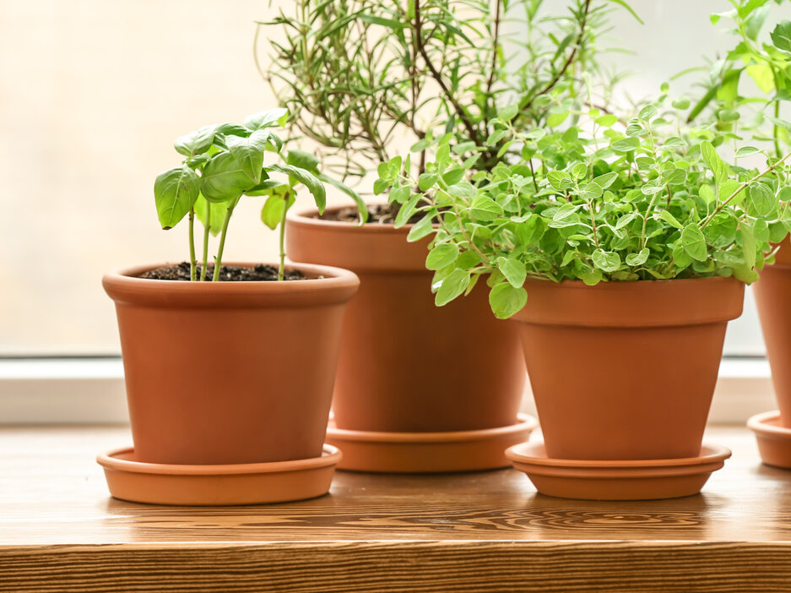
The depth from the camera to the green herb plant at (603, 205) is 988 millimetres.
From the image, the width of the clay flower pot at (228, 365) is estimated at 116 millimetres.
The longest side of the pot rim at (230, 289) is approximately 138 millimetres.
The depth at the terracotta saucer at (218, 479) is 987 millimetres.
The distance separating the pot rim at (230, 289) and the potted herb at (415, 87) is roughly 192 millimetres.
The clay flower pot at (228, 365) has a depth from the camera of 987 millimetres.
